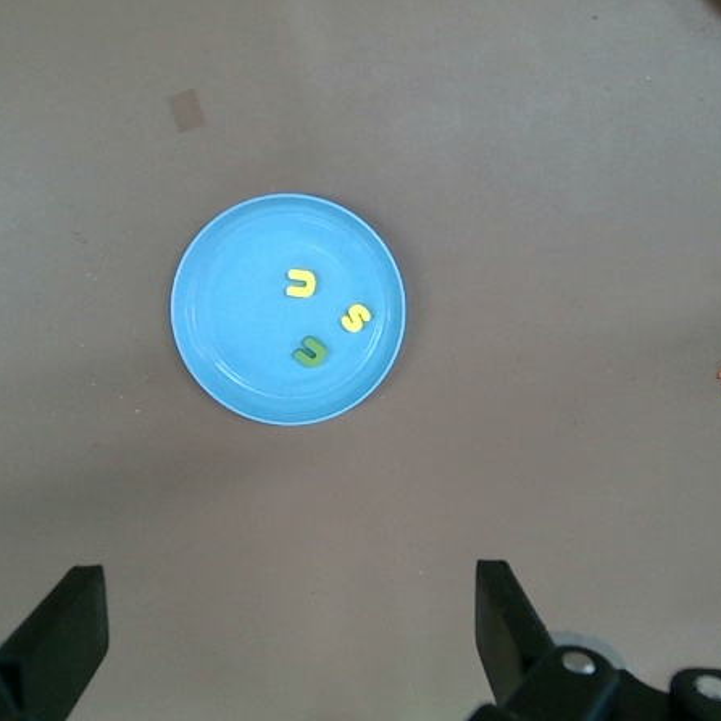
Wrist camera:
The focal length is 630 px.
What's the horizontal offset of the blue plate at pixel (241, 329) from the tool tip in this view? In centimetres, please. Left 7.2 centimeters.
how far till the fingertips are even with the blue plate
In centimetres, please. About 38.8 centimeters.
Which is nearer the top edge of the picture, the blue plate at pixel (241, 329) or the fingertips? The blue plate at pixel (241, 329).
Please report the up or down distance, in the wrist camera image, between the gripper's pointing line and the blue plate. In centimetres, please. Up 3.8 centimeters.
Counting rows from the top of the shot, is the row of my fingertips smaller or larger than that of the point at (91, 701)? Smaller.
